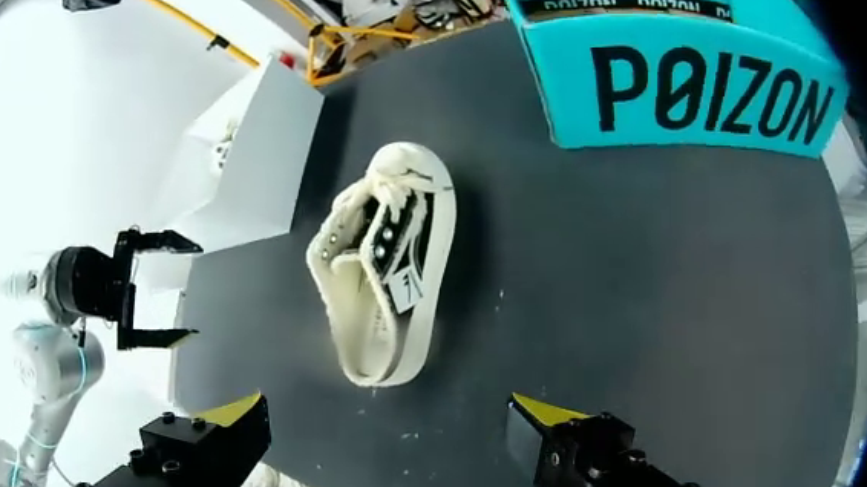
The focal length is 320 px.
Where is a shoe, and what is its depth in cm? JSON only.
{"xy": [379, 250], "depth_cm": 26.1}
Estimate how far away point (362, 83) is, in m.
0.49
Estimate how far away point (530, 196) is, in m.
0.29
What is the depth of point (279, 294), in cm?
45.9
